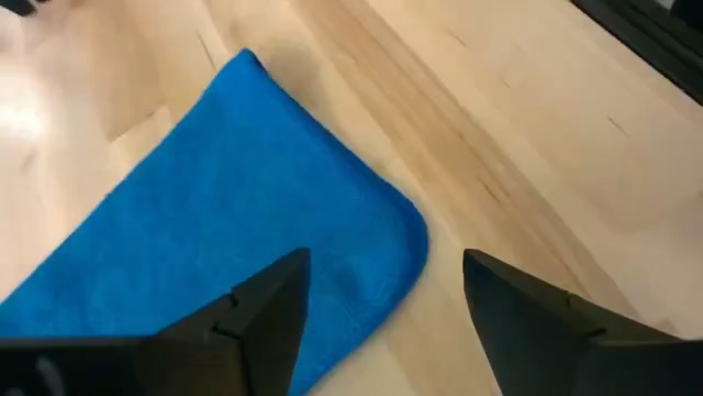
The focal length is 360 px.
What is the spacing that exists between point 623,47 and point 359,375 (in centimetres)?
16.2

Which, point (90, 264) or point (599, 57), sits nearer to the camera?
point (599, 57)

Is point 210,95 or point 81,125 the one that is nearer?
point 210,95

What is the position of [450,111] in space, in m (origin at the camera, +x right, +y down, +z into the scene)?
(0.041, -0.038, 0.150)

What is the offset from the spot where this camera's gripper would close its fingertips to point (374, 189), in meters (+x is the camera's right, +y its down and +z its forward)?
(-0.002, -0.024, 0.038)

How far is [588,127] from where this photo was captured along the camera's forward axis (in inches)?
5.24

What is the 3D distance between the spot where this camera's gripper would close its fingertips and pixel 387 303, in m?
0.031

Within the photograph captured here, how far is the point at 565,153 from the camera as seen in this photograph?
13.3 centimetres

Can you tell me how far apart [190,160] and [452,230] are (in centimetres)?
13.0

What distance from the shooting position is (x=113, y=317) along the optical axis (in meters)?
0.163

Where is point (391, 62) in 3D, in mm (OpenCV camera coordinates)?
(17, -64, 164)

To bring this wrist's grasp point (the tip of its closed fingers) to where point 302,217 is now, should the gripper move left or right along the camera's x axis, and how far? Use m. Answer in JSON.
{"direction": "left", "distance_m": 0.032}

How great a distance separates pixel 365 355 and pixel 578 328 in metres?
0.087

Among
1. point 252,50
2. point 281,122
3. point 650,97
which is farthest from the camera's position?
point 252,50

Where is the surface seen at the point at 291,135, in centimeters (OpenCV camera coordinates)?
(-2.9, -3.0, 16.5)

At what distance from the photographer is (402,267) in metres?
0.136

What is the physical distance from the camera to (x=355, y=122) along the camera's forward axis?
161 millimetres

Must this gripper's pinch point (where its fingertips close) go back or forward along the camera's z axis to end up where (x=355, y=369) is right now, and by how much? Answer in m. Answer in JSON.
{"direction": "forward", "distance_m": 0.022}

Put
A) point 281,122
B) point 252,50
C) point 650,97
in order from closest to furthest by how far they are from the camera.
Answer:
point 650,97, point 281,122, point 252,50

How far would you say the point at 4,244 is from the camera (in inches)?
7.90

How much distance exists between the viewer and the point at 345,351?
0.436 feet

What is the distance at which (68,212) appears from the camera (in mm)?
194

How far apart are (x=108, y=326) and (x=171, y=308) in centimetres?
3.5

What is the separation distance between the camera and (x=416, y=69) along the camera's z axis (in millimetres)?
160

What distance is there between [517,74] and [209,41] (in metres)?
0.165

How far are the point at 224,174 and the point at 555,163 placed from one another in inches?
5.59

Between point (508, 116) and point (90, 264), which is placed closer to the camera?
point (508, 116)
